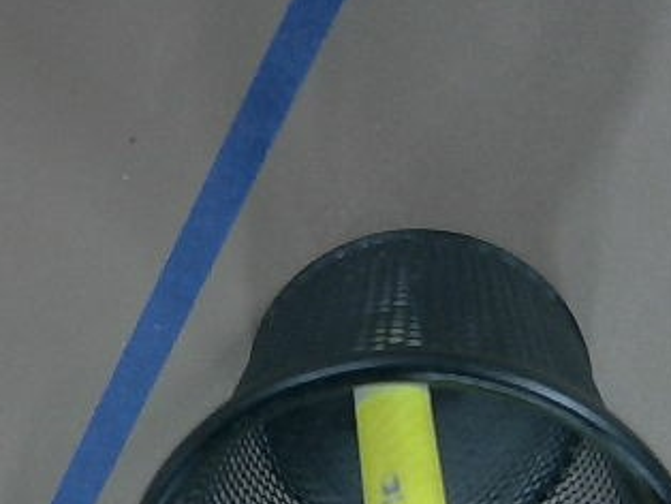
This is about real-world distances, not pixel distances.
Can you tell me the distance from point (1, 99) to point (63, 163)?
0.062ft

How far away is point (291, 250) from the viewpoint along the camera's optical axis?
9.02 inches

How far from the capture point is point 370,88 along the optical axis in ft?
0.720

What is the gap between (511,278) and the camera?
0.215 meters

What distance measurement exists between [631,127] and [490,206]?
3.5 cm

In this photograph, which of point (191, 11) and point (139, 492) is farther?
point (139, 492)

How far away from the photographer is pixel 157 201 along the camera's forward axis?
229 millimetres

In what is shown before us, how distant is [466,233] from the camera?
22.5 centimetres

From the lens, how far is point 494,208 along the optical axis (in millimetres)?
223

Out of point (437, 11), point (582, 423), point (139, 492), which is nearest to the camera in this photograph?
point (582, 423)

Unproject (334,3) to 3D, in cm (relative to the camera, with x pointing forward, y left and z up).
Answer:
(21.6, 0.0, 5.3)

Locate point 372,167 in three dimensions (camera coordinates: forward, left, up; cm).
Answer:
(22.3, -0.8, 1.9)

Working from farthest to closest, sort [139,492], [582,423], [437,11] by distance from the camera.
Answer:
[139,492] → [437,11] → [582,423]

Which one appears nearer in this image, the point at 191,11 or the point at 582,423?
the point at 582,423

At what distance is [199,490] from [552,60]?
0.382 ft

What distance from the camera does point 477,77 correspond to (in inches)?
8.54

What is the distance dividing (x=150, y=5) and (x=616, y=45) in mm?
100

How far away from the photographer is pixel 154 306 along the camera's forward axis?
0.772 feet

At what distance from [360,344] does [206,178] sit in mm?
85

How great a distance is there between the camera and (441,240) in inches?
8.79

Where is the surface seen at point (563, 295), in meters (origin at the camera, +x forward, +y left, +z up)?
(0.226, -0.052, -0.010)

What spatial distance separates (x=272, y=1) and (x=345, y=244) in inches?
2.15

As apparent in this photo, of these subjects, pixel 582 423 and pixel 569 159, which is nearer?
pixel 582 423
